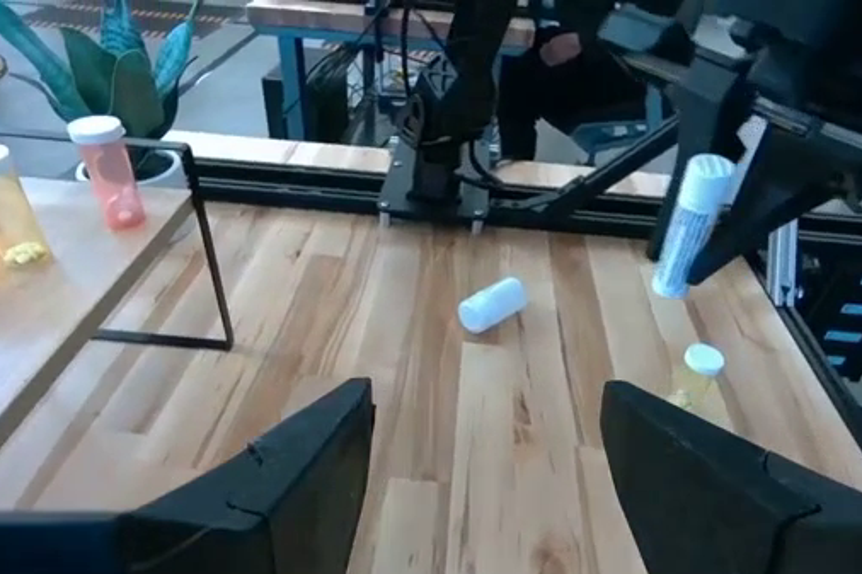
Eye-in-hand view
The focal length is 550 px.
(1) Looking across the image horizontally, which side of the gripper fingers is the small yellowish vial seen at column 704, row 360 on?
1: right 2: left
Solution: 1
(2) To land on the small yellowish vial seen at column 704, row 360, should the pink bottle seen at column 94, row 130 move up or down on screen?
1: down 2: up
Solution: 1
(3) In the picture, would the pink bottle seen at column 94, row 130 be moved right or left to get to the small yellowish vial seen at column 704, row 360?
1: left 2: right
Solution: 2
(4) Is 400mm forward too short, in the sense that the gripper's fingertips would stop short of the pink bottle seen at column 94, row 130?
1: No 2: Yes
Solution: 1
